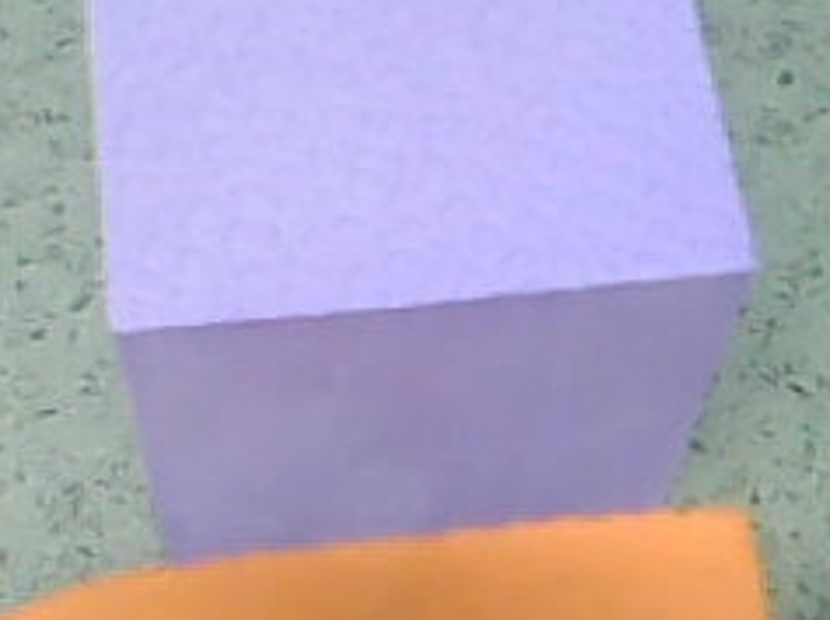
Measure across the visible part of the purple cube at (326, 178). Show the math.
Real span ≈ 6.0 cm
Edges: (103, 197), (728, 145)
Span in the image = √((728 - 103)² + (197 - 145)²) = 627 px
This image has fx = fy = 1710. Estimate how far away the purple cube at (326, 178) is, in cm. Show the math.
Distance = focal length × real span / span in the image = 1710 × 6.0 / 627 = 16.4 cm
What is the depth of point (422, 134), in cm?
16.5
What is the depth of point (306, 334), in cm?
16.0
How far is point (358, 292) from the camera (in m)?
0.157
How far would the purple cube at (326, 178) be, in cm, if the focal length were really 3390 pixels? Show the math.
Distance = focal length × real span / span in the image = 3390 × 6.0 / 627 = 32.4 cm
